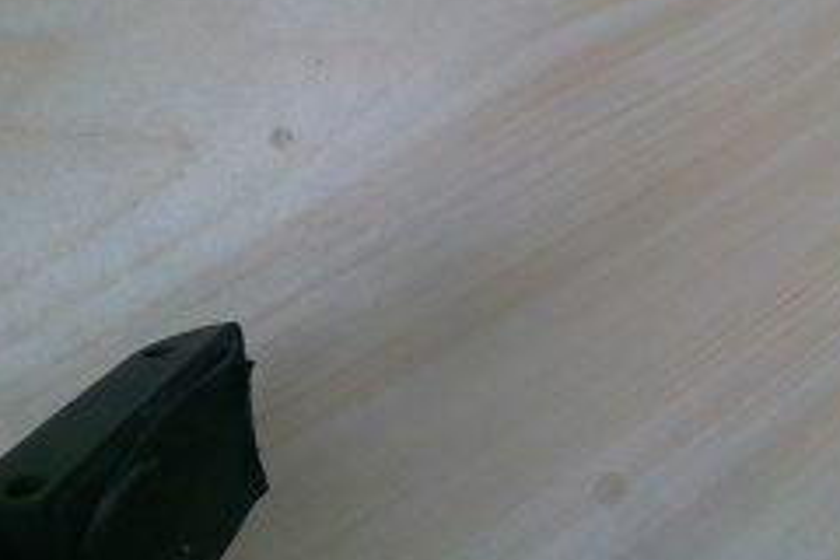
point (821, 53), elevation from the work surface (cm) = 0.0
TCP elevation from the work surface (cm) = 2.3
